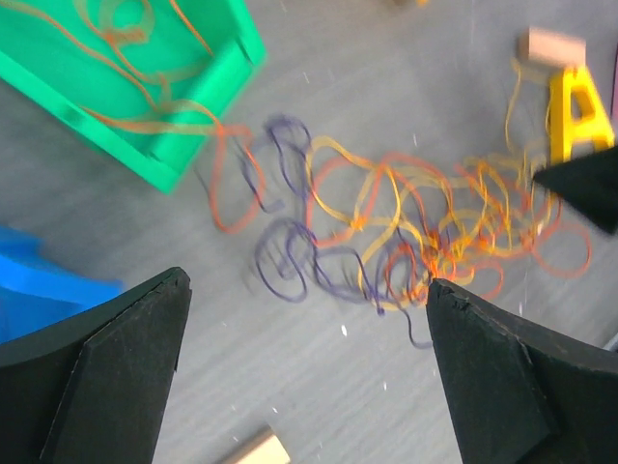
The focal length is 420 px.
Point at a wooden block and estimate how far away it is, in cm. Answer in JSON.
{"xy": [547, 47], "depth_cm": 40.2}
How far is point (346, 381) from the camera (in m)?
0.338
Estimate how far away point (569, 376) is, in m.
0.066
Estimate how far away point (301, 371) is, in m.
0.325
